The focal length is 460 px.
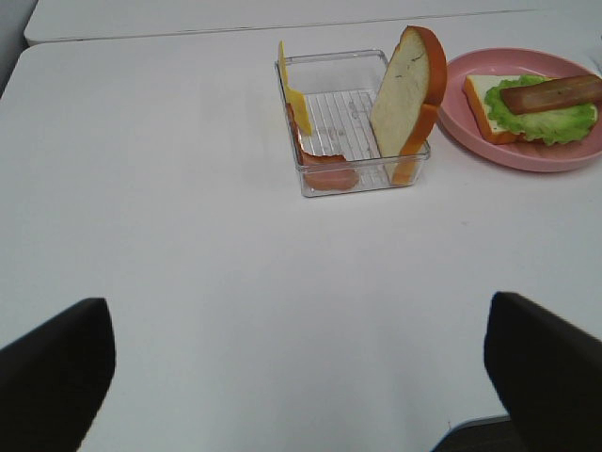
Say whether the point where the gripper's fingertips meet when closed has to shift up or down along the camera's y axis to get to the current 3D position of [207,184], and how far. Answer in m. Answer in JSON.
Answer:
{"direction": "up", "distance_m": 0.054}

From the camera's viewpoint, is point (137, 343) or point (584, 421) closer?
point (584, 421)

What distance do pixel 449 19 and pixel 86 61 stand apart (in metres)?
0.532

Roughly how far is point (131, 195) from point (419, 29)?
1.075 feet

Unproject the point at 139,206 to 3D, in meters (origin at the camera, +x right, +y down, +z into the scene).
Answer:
(-0.161, 0.001, 0.471)

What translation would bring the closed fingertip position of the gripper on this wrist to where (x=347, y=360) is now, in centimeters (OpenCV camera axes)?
(3.8, 9.1, 24.9)

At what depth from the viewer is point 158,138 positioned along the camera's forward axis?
0.536m

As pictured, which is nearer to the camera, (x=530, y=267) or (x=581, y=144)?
(x=530, y=267)

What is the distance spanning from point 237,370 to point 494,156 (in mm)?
341

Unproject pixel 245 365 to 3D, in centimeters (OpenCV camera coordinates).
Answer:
(-4.2, 12.6, 36.6)

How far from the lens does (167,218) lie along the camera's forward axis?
46.1cm

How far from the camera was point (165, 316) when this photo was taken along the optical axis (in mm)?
393

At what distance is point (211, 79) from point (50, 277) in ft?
1.047

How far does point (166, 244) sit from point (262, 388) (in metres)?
0.166

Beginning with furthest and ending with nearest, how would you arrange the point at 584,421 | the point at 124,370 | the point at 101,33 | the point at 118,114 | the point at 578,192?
the point at 101,33
the point at 118,114
the point at 578,192
the point at 124,370
the point at 584,421

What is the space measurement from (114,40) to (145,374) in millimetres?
502

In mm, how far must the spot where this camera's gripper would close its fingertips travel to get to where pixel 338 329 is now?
277

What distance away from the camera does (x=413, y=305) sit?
40.1 cm

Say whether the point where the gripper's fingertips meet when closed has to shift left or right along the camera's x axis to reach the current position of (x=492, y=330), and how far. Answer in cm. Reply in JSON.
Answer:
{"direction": "right", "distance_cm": 4.9}

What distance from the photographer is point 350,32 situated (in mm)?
689

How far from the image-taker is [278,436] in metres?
0.333

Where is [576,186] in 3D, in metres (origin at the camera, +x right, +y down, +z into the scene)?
(0.291, -0.019, 0.493)

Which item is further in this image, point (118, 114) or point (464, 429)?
point (118, 114)

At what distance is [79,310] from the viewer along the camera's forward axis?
0.106 m

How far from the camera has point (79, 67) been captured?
0.626 m

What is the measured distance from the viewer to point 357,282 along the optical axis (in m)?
0.416

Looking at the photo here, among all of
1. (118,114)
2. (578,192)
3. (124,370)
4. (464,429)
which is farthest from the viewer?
(118,114)
